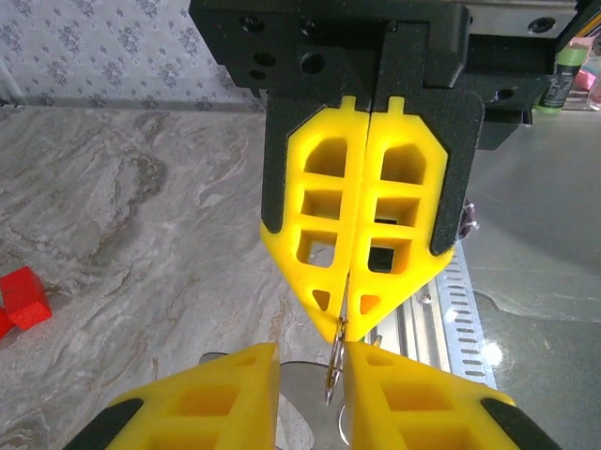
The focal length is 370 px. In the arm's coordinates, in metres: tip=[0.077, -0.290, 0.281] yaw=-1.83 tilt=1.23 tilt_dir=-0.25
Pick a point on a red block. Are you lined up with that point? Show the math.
Red block: at (25, 302)
Spot straight below the gripper: below the image
Offset right in the image ≈ -0.299 m
Offset up in the image ≈ 0.166 m
Image right, in the arm's axes = (cos(yaw), sin(yaw)) = (cos(-1.83), sin(-1.83)) = (-0.256, -0.967)
Image up, in the arm's axes = (-sin(yaw), cos(yaw)) = (0.967, -0.256)
Move = offset right × image right + offset up × image up = -0.299 × (-0.256, -0.967) + 0.166 × (0.967, -0.256) = (0.237, 0.247) m
Target = tip + move = (0.077, -0.290) + (0.237, 0.247) = (0.314, -0.043) m
Distance to move = √(0.237² + 0.247²) = 0.342 m
Lined up (within 0.02 m)? 0.342 ≥ 0.02, so no
